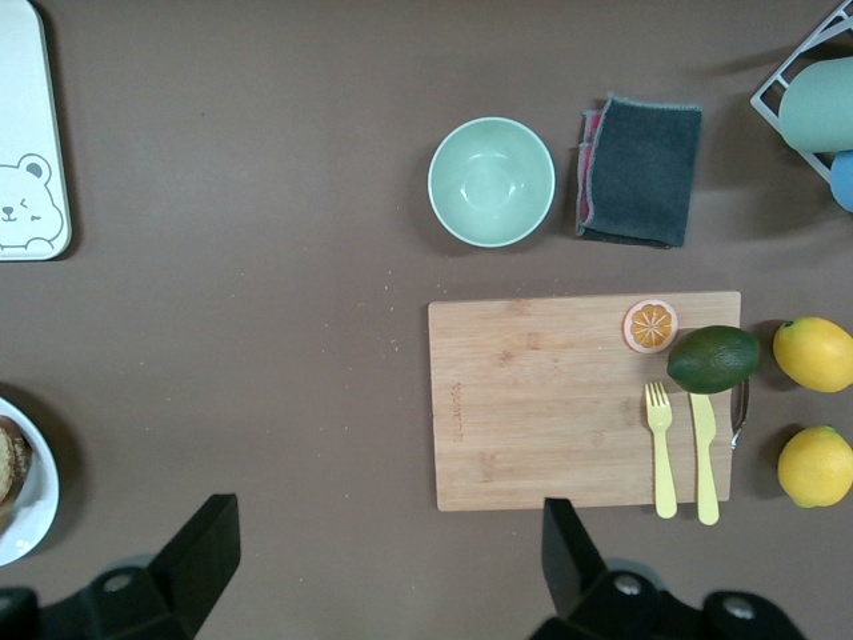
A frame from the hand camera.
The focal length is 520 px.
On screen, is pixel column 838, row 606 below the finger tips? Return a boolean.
True
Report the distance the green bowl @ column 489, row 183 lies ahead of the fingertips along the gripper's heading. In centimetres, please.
Around 38.3 cm
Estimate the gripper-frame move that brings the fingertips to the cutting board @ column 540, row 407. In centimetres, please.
Right by 13.5 cm / down by 7.9 cm / forward by 39.0 cm
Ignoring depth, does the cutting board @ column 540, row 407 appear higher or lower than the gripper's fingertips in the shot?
Higher
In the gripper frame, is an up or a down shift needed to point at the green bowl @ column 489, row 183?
Up
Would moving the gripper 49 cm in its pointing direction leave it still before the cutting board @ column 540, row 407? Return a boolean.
False
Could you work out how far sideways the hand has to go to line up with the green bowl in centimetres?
Right by 7.6 cm
